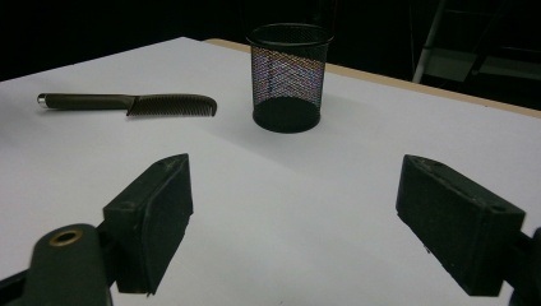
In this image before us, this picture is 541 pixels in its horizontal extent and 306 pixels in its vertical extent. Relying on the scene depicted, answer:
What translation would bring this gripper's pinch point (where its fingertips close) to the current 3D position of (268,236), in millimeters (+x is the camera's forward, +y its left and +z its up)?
(89, 10, -54)

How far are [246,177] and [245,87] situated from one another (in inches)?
7.96

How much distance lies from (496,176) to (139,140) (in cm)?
35.6

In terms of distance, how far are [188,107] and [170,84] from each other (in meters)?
0.09

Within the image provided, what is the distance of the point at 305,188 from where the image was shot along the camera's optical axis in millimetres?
242

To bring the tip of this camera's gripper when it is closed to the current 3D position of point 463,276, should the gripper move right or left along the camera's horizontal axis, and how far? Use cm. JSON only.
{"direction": "right", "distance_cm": 4.0}

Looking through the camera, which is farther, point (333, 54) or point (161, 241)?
point (333, 54)

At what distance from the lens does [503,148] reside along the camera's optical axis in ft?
0.95

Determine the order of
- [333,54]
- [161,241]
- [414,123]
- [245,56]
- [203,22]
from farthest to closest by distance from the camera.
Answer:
[333,54] > [203,22] > [245,56] > [414,123] > [161,241]

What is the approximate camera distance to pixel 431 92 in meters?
0.46

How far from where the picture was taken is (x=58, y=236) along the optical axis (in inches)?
2.38

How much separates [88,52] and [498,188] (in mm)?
1385

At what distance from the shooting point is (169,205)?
0.256 feet

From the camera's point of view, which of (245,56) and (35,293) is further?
(245,56)

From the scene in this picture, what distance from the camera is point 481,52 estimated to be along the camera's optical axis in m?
0.82

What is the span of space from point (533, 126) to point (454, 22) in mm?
1400

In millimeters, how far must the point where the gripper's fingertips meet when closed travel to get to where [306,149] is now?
177

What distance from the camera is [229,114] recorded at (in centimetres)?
34.8

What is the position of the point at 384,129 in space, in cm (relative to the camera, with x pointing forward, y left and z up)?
(31.9, -13.2, 2.7)

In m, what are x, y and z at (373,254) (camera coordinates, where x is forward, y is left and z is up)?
(0.190, -0.071, -0.070)

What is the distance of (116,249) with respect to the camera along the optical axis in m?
0.07

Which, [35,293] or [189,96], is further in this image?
[189,96]

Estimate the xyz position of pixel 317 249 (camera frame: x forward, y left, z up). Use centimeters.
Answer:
(19.3, -3.3, -6.7)

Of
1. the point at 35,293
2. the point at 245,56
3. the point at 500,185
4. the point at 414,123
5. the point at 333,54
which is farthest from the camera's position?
the point at 333,54

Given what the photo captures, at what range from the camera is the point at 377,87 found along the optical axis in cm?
41.5

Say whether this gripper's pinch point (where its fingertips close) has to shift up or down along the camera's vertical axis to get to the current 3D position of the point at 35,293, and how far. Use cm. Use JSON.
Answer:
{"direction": "down", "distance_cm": 1.7}

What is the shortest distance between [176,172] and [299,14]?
5.537ft
